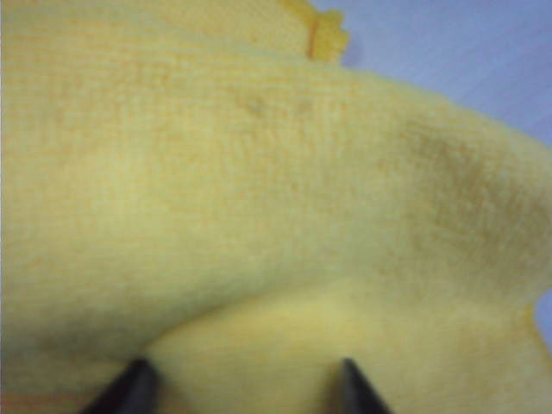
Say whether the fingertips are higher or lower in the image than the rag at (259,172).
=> lower
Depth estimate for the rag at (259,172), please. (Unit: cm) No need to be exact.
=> 10
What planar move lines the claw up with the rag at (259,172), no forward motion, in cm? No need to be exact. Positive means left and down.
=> [0, -4]
